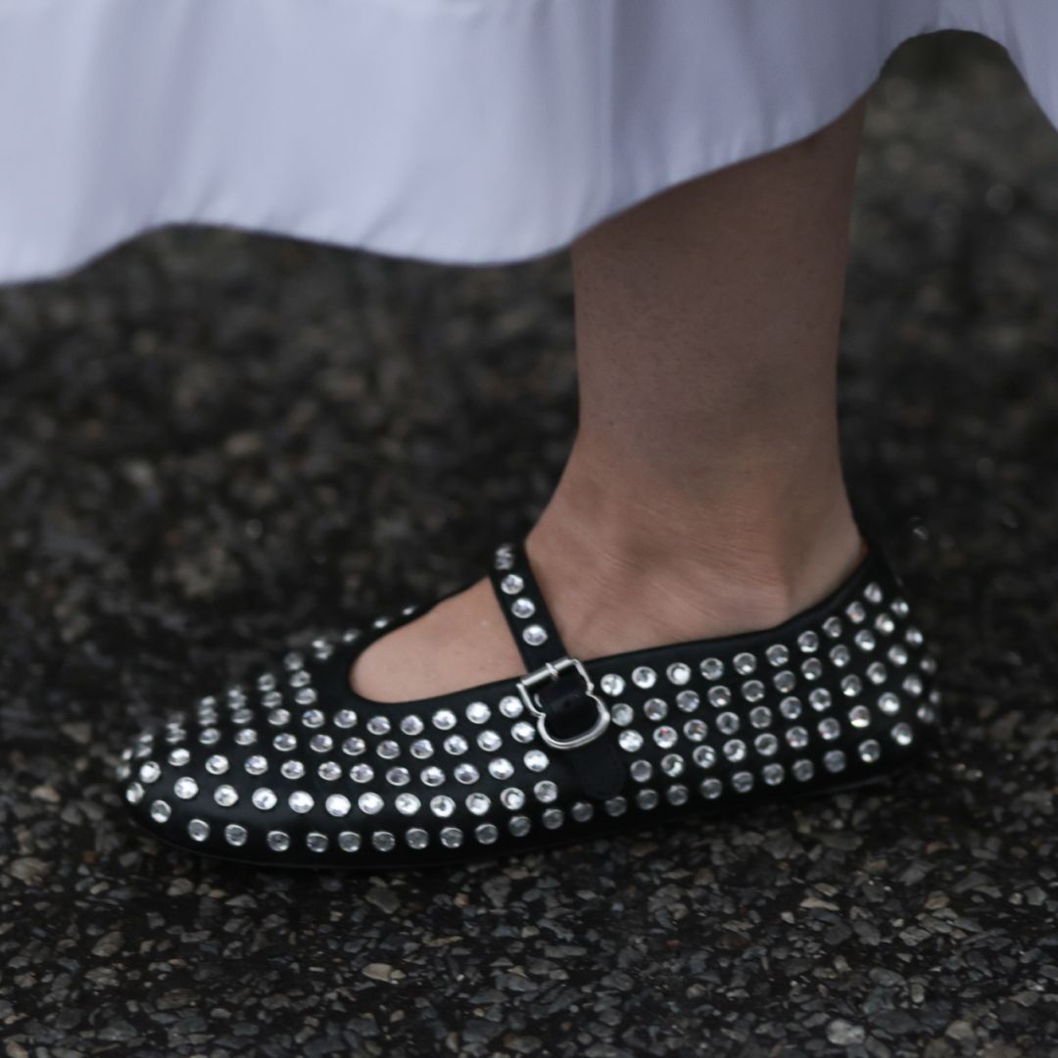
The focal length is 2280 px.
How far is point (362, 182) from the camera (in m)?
0.578
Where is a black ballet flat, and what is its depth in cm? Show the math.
Pixel: (538, 736)
Edges: (124, 798), (931, 678)
Size in pixels = sqrt((931 - 124)^2 + (798 - 678)^2) = 816 px
Actual size ≈ 25.4 cm
Depth = focal length * actual size / size in pixels = 2280 * 25.4 / 816 = 71.0 cm
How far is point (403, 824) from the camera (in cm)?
70.6
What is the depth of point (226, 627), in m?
0.856
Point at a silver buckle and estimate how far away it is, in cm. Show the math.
Pixel: (542, 715)
Edges: (537, 670), (592, 741)
Size in pixels = sqrt((592 - 537)^2 + (741 - 670)^2) = 90 px
Actual size ≈ 2.8 cm
Depth = focal length * actual size / size in pixels = 2280 * 2.8 / 90 = 70.9 cm
